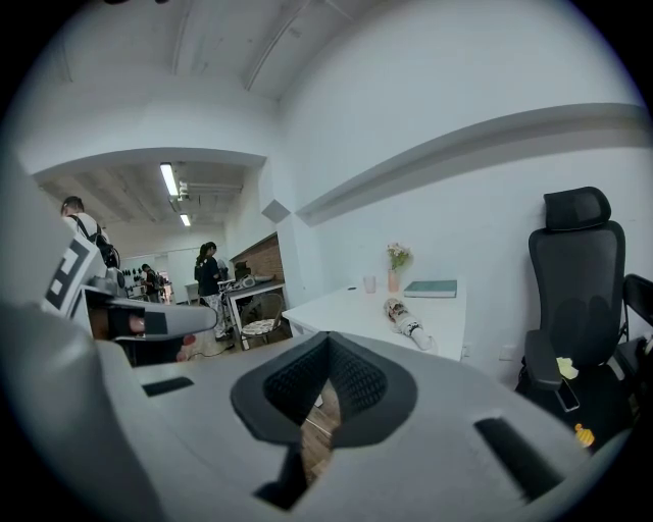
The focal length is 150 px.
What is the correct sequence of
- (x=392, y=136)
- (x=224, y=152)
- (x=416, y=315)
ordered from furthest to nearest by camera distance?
1. (x=224, y=152)
2. (x=392, y=136)
3. (x=416, y=315)

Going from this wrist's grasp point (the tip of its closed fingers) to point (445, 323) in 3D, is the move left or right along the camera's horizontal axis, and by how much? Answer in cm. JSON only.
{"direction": "right", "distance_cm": 38.9}

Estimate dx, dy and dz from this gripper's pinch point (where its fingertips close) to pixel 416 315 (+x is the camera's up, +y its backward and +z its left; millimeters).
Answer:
(-168, -401, -345)

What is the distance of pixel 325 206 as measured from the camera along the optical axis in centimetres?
131.9

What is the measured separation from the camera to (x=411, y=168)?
74.1cm

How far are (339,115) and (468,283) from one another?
1316 mm

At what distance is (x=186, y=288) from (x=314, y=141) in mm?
6296

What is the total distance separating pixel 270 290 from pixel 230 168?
2.706m

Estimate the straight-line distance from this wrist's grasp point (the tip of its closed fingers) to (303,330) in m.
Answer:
0.828

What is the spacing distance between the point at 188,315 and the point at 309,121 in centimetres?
156.0

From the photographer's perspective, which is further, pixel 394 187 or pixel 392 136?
pixel 394 187

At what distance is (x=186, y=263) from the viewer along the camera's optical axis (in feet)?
14.501

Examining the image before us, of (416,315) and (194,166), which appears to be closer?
(416,315)

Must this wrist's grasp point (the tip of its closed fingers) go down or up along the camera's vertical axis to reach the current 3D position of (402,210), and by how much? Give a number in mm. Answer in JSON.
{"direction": "up", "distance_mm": 327}

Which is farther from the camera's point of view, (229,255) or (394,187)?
(229,255)

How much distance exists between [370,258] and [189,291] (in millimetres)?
6425

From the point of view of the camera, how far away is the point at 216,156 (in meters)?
1.128

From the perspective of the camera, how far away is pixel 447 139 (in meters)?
0.491

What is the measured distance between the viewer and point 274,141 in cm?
140.3

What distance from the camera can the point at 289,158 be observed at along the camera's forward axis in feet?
4.486

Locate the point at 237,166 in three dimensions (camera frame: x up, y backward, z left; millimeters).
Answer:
(1890, -2669, 1872)

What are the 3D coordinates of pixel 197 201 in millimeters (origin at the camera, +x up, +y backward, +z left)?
(1472, -3216, 3421)

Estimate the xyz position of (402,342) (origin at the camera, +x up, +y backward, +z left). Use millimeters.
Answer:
(-243, -379, -216)

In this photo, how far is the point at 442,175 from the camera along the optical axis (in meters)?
0.629

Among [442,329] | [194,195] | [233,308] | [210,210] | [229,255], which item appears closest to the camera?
[442,329]

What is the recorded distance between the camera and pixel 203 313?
13.3 centimetres

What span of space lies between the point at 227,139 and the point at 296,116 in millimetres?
711
